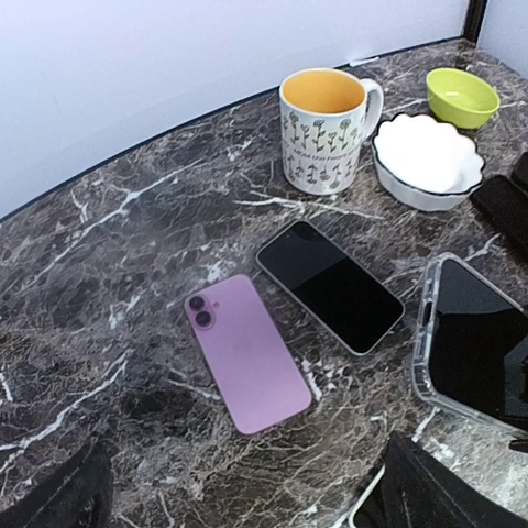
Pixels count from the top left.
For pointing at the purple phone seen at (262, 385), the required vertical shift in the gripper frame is down.
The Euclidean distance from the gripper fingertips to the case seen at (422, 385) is 0.088 m.
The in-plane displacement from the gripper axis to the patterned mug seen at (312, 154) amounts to 0.069 m to the right and 0.041 m up.
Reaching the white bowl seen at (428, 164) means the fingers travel 0.227 m to the right, 0.032 m up and 0.367 m forward.
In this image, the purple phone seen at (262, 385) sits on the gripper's right.
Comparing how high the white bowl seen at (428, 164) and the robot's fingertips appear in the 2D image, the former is higher.
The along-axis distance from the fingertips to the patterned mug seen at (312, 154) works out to 0.312 m.
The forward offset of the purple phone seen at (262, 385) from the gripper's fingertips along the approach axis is 0.182 m.
